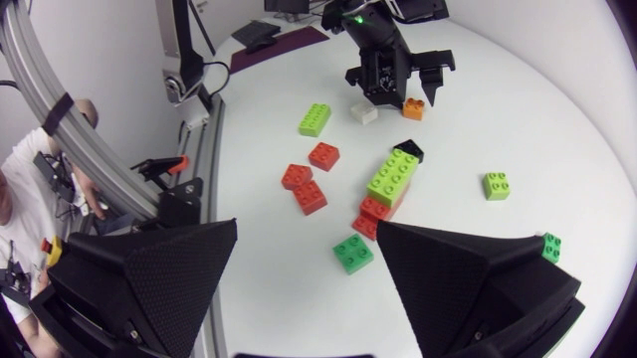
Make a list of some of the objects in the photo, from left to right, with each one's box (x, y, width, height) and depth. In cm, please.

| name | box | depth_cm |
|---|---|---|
| black keyboard | [232, 21, 49, 26] | 93.8 |
| red toy brick | [282, 164, 31, 26] | 29.6 |
| red toy brick | [293, 180, 34, 35] | 26.8 |
| lime green toy brick | [299, 103, 31, 34] | 35.9 |
| red toy brick | [309, 142, 30, 29] | 30.6 |
| green toy brick | [332, 234, 41, 40] | 21.3 |
| white toy brick | [350, 101, 28, 24] | 34.4 |
| red toy brick | [352, 215, 25, 26] | 23.8 |
| red toy brick | [359, 196, 31, 27] | 22.8 |
| lime green toy brick | [367, 149, 52, 59] | 21.7 |
| orange toy brick | [403, 97, 22, 23] | 32.5 |
| green toy brick | [483, 173, 27, 28] | 20.8 |

